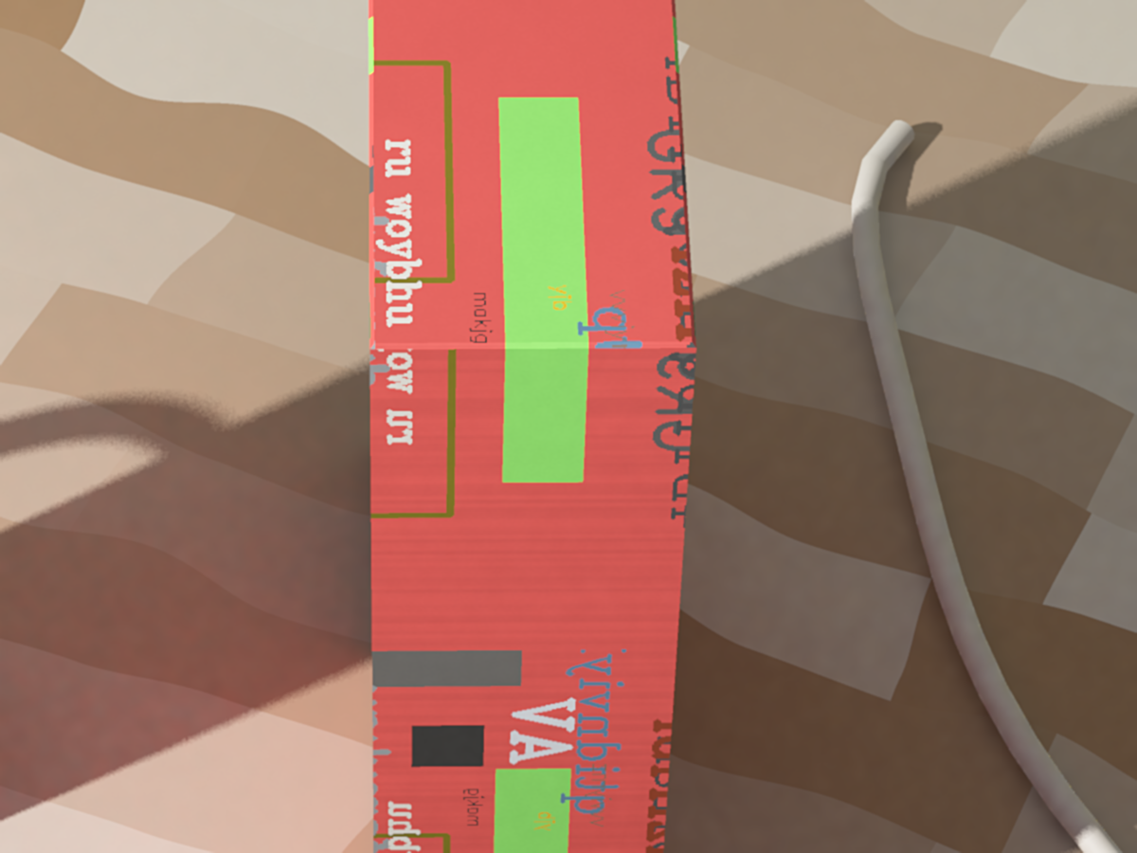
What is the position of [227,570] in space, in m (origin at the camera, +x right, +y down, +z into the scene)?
(-0.077, 0.032, 1.140)

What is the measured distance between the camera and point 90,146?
1.227m

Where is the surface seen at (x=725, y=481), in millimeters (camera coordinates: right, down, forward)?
(36, 13, 1161)

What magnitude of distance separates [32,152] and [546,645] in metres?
0.305

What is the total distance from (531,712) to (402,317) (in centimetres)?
11.0

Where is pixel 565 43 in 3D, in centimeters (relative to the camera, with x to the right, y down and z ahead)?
(-0.1, -7.3, 95.5)

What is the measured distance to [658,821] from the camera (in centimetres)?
101.2

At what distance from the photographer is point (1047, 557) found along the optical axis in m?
1.148

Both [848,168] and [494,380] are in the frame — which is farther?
[848,168]

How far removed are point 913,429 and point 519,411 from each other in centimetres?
26.2

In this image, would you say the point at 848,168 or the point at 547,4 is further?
the point at 848,168

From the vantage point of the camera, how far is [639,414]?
0.919m

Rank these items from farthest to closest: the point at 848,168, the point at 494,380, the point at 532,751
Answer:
the point at 848,168 → the point at 532,751 → the point at 494,380

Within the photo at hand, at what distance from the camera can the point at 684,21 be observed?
1.261 m

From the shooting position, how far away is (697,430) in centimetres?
117.1

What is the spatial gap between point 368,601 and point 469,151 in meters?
0.220

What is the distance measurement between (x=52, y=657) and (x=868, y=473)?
193mm

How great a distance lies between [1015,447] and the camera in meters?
1.170

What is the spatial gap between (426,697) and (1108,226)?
0.993 feet

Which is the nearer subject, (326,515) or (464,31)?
(464,31)

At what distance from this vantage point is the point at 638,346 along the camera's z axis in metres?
0.906

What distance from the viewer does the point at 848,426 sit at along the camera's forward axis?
3.849 ft

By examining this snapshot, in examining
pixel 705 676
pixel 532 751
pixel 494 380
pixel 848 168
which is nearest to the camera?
pixel 494 380
